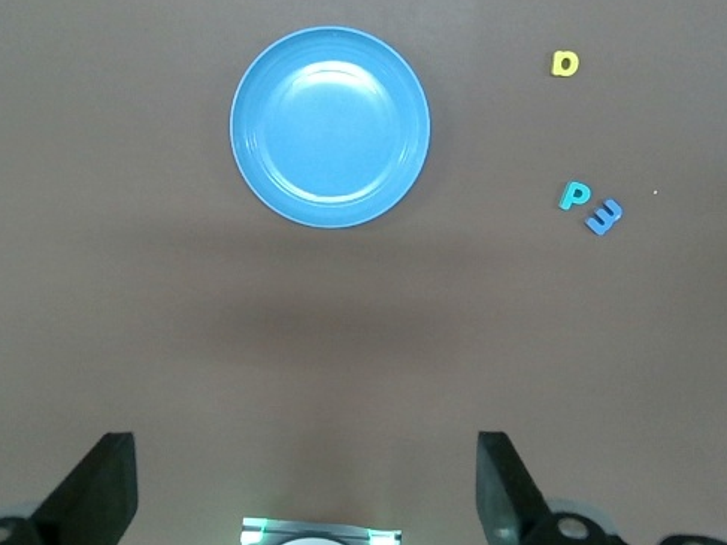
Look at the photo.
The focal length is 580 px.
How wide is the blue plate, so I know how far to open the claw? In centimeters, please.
19.6 cm, roughly.
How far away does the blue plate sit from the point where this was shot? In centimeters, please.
58.3 cm or so.
